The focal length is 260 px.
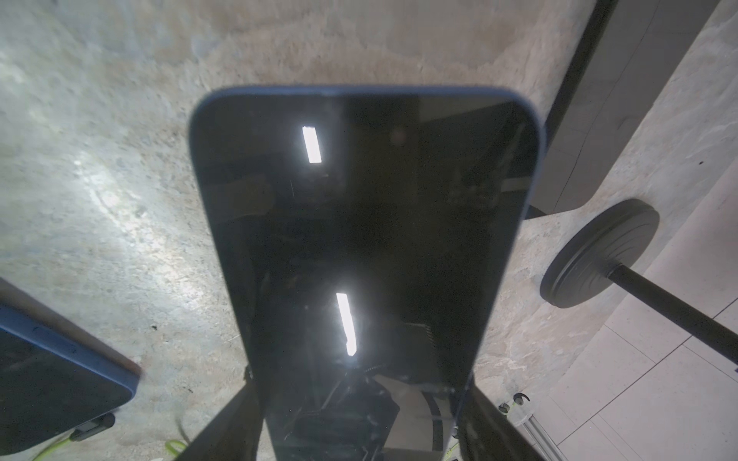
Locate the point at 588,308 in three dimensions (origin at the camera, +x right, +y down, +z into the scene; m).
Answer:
(0.307, 0.088, 0.347)

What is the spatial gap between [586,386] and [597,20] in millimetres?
654

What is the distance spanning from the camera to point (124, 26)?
0.225ft

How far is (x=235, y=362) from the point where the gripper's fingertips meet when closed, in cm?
10.0

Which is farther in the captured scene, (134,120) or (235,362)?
(235,362)

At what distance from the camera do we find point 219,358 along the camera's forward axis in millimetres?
150

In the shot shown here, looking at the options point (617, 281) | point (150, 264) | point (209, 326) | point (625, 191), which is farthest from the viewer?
point (617, 281)

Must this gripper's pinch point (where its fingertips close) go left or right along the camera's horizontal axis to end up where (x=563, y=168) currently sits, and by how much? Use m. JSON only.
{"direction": "right", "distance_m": 0.126}

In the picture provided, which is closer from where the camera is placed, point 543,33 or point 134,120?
point 134,120

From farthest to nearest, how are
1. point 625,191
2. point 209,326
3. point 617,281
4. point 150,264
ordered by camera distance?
point 617,281 > point 625,191 > point 209,326 > point 150,264

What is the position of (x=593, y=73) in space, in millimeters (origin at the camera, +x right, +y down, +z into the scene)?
(114, -76, 126)

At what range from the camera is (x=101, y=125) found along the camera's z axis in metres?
0.078

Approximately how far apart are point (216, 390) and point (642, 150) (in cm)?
33.3

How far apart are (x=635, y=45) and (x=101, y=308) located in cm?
27.2

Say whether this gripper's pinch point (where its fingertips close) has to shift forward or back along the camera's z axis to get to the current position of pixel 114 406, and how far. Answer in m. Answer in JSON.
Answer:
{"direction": "forward", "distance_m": 0.037}

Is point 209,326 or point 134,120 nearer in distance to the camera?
point 134,120

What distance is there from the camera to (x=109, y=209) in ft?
0.296

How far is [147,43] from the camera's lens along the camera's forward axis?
0.236 ft

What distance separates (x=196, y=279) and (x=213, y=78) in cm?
7.9

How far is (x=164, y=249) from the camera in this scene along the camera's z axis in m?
0.105

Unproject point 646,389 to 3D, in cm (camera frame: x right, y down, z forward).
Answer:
(47.1, 23.1, 42.3)

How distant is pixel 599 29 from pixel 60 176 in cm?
21.4

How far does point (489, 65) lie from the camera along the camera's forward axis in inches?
4.32

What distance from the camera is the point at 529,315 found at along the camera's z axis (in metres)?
0.283

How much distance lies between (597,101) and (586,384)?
608mm

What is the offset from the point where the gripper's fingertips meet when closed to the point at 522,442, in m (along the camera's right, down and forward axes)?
(0.039, -0.004, -0.033)

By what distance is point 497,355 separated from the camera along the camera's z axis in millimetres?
318
